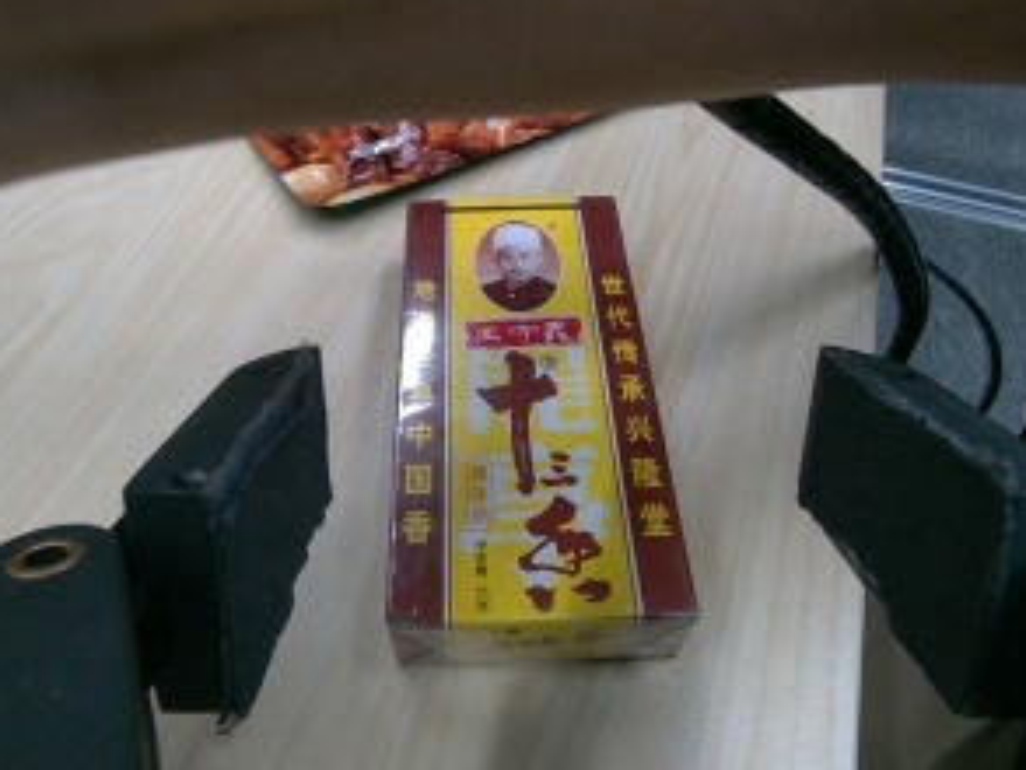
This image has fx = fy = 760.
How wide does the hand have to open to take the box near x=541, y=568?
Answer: 5.7 centimeters.
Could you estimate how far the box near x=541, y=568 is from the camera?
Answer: 14.5 centimeters.
